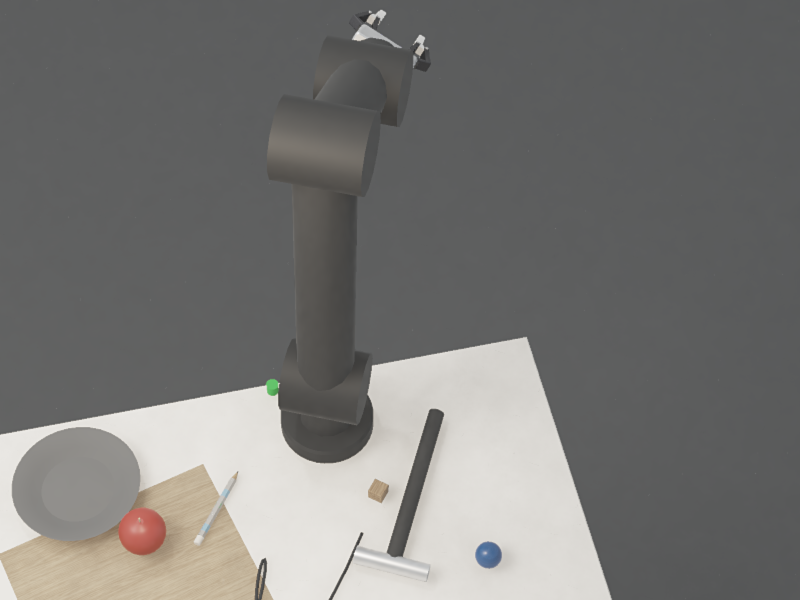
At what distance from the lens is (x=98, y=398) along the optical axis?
357.5 centimetres

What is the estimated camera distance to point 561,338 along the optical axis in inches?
145.08

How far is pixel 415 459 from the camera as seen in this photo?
2.459m

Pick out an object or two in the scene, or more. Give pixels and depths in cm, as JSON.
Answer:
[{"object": "ball", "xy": [488, 555], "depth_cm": 235.4}, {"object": "hammer", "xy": [407, 512], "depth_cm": 240.4}]

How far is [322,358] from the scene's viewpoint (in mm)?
2293

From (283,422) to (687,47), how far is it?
6.950ft

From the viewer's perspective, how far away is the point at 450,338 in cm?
367.9

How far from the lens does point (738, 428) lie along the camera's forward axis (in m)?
3.562

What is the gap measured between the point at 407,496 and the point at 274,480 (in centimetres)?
20.5

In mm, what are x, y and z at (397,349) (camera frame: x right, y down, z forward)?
(-6, 111, 3660)

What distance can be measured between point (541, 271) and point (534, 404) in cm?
127.4

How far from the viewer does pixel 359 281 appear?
3.762 metres

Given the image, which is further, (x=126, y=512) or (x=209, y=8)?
(x=209, y=8)

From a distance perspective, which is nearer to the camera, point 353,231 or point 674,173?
point 353,231

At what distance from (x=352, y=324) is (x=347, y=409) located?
15.4 centimetres

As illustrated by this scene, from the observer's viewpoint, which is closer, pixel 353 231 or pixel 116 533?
pixel 353 231

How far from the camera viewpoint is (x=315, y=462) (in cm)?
247.1

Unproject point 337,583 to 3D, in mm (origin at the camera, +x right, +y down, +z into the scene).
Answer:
(-91, 411, 2360)
